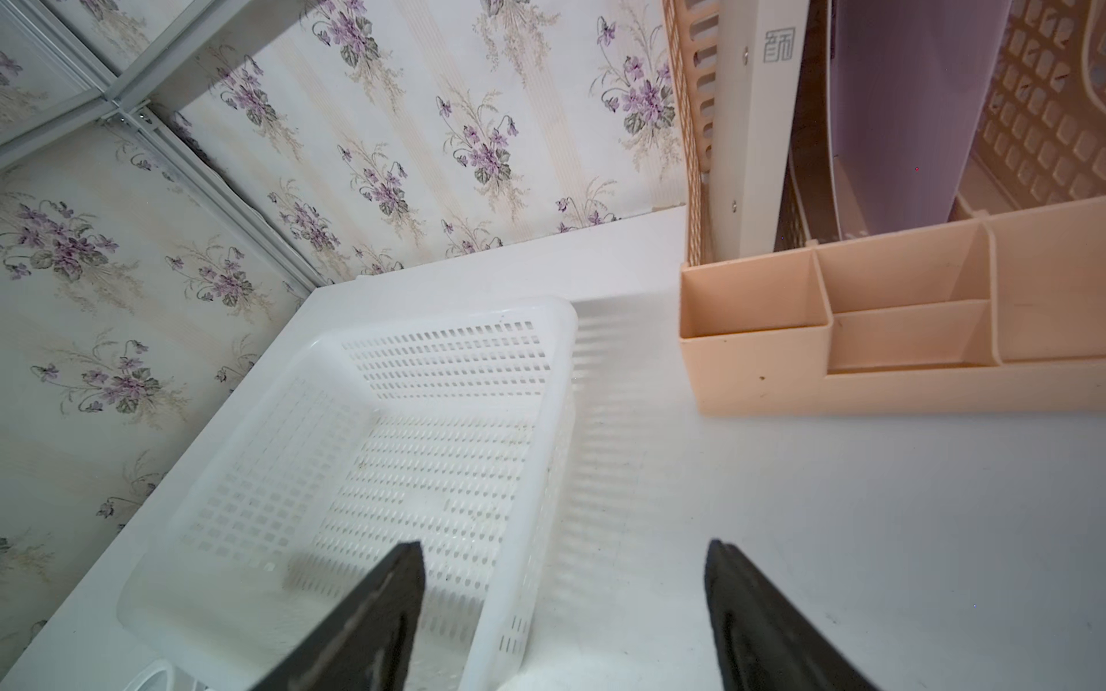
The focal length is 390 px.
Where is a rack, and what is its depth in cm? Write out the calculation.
Pixel: (837, 383)
Endpoints: (892, 234), (894, 413)
Size in the image = √((894 − 892)² + (413 − 234)²) = 179 px
True size ≈ 10.8 cm
Depth = focal length × true size ÷ size in the image = 390 × 10.8 ÷ 179 = 23.5 cm
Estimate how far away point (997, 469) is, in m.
0.223
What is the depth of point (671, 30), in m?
0.347
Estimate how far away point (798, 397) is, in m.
0.265
